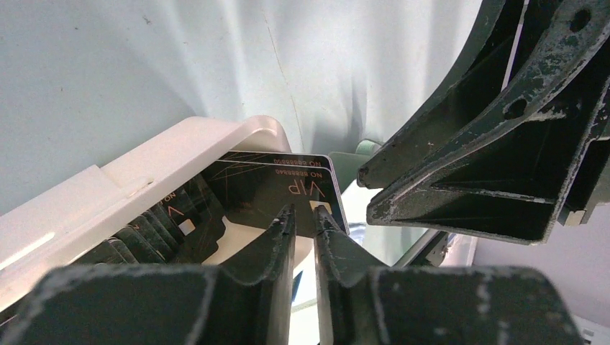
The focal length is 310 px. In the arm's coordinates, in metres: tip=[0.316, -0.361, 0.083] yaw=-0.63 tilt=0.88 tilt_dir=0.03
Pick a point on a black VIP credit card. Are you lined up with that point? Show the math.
Black VIP credit card: pixel (255, 187)
Spot straight below the gripper: (273, 196)
Offset right in the picture ≈ -0.006 m
Offset up in the picture ≈ 0.004 m
Picture right, in the arm's axes = (cos(yaw), sin(yaw)) = (cos(-0.63), sin(-0.63)) = (0.808, -0.589)
Picture up, in the arm's axes = (-sin(yaw), cos(yaw)) = (0.589, 0.808)
Move = offset right * picture right + offset up * picture up = -0.006 * (0.808, -0.589) + 0.004 * (0.589, 0.808) = (-0.002, 0.007) m
Goal = tip + move = (0.316, -0.361) + (-0.002, 0.007) = (0.314, -0.354) m
Length of the move = sqrt((-0.002)^2 + 0.007^2) = 0.007 m
Lined up (within 0.02 m)? 0.007 < 0.02, so yes
